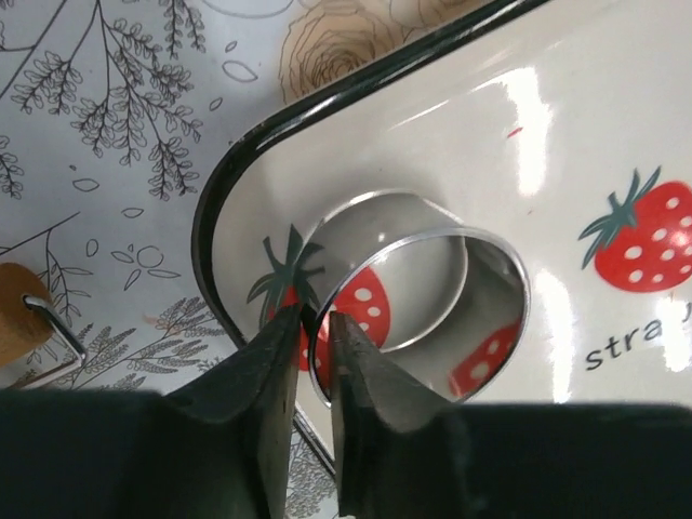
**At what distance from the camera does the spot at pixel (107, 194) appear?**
13.7 cm

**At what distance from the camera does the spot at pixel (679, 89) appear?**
16.6 cm

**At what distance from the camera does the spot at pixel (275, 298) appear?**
15.6 cm

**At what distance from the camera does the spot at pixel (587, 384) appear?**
22.4 cm

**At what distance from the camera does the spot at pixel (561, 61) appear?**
15.0 cm

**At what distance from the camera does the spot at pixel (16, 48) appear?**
11.5 cm

